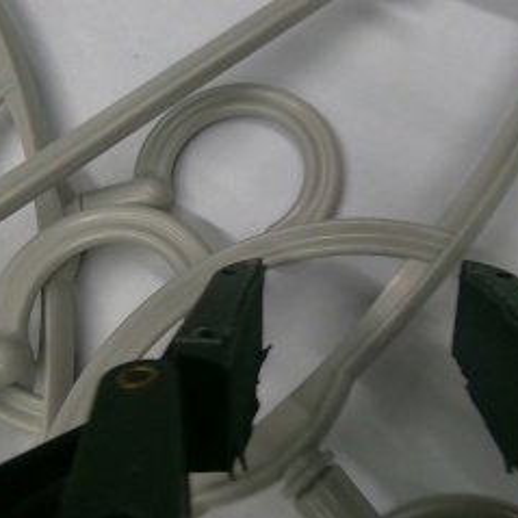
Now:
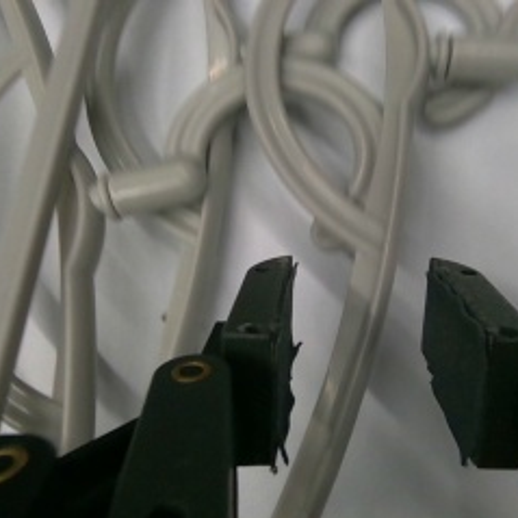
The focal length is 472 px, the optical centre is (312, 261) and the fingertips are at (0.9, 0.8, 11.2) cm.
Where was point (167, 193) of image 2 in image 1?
out of view
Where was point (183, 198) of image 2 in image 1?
[3, 380]
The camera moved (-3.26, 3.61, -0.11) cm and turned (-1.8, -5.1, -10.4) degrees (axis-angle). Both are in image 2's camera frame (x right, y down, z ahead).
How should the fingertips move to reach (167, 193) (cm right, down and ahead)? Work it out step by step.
In image 1: out of view, so can't triangulate
Depth ≈ 13.0 cm
Right of the camera = (x − centre x) × depth / focal length = (167 − 312) × 13.0 / 472 = -4.0 cm
Down from the camera = (y − centre y) × depth / focal length = (193 − 261) × 13.0 / 472 = -1.9 cm
Offset = (right, down, depth) − fingertips = (-4.0, -1.9, 13.0) − (0.9, 0.8, 11.2) = (-4.9, -2.7, 1.8) cm
Between the fingers? no
